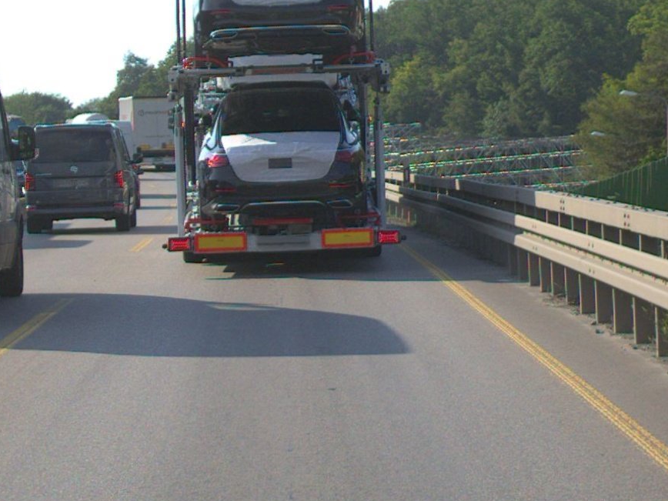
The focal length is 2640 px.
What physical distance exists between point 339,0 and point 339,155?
164 cm

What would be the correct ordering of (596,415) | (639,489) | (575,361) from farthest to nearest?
(575,361)
(596,415)
(639,489)

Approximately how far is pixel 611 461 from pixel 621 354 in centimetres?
555

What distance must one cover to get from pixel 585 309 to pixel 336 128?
6.73m

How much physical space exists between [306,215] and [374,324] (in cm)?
915

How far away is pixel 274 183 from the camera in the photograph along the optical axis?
28.0 metres

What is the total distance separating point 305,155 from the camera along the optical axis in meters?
28.0

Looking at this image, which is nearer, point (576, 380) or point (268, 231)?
point (576, 380)

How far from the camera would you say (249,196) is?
1101 inches

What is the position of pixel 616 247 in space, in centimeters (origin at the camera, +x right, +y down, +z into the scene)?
(209, -2, 1951)

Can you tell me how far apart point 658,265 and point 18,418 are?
5.16 m

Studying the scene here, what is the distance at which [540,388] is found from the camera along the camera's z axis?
15.5m

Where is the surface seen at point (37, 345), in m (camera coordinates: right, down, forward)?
(-2.16, 0.69, 19.16)

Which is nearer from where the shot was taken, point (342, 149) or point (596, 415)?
point (596, 415)

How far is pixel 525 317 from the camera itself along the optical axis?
20924 mm

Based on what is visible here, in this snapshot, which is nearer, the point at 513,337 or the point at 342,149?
the point at 513,337

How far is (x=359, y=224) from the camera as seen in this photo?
30.4 metres

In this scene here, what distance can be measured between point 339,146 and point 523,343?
957 cm

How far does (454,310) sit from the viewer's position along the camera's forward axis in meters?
22.1

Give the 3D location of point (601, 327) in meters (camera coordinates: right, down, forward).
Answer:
(2.03, 0.58, 20.07)

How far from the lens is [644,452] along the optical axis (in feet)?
41.2

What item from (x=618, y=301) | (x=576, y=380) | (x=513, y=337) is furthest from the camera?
(x=618, y=301)

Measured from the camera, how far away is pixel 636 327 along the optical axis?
19.5 metres
